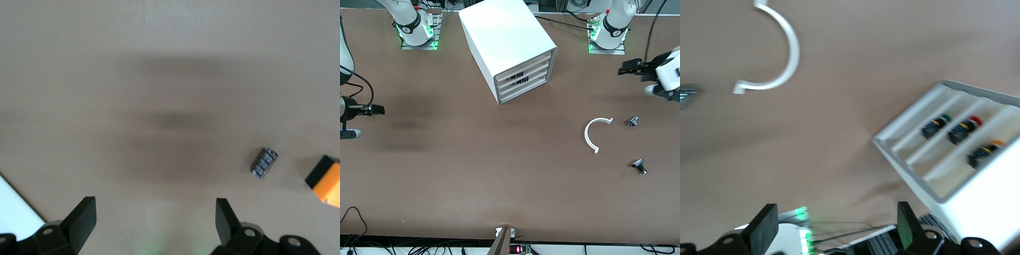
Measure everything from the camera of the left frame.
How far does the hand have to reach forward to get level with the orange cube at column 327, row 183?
234 mm
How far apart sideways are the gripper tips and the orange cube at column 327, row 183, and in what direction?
right: 325 mm
